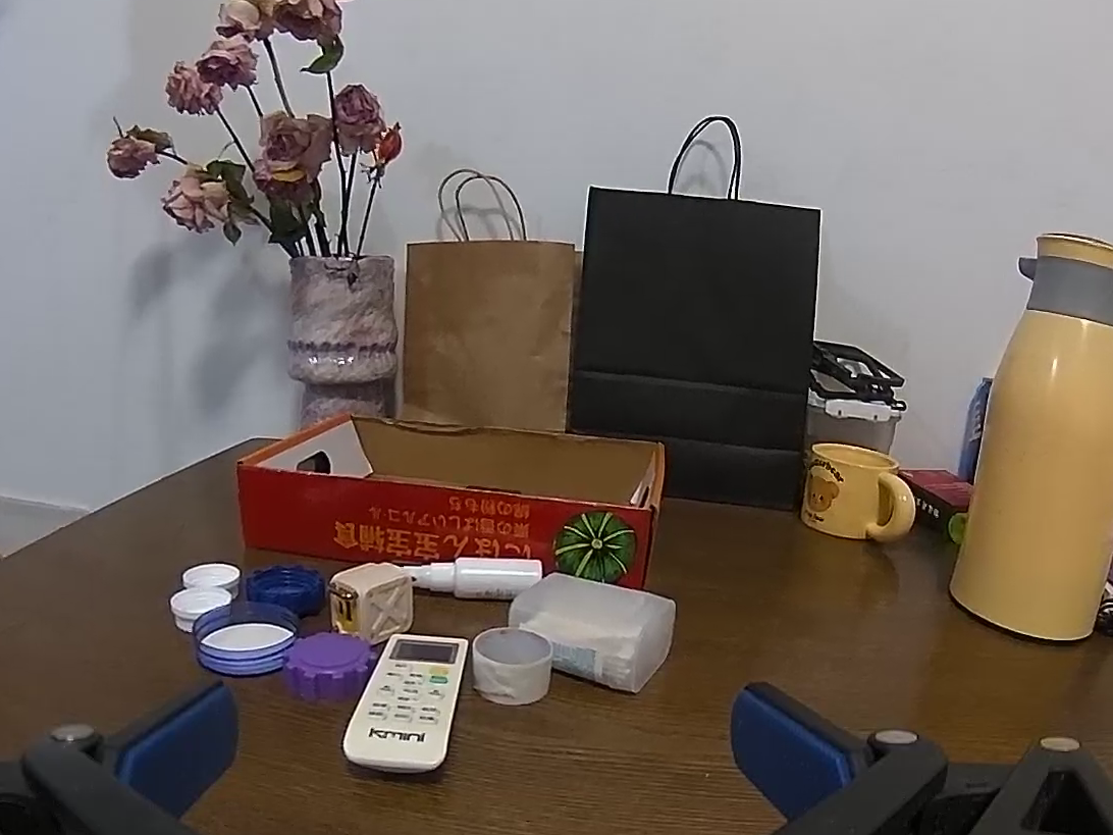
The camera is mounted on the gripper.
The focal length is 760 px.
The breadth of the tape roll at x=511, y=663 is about 1.7 inches.
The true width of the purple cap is 1.9 inches.
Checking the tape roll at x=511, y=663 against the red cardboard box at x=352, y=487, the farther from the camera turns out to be the red cardboard box.
